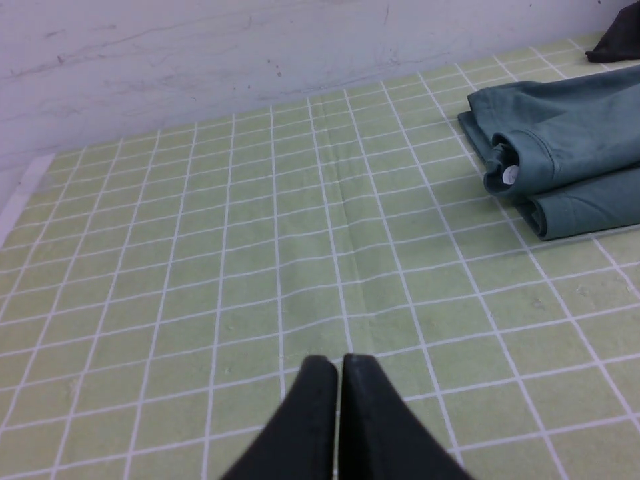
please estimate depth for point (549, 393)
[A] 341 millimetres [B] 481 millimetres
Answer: A
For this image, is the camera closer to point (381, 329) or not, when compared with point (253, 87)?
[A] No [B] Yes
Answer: B
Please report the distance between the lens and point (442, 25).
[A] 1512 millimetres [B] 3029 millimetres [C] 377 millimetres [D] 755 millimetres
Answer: D
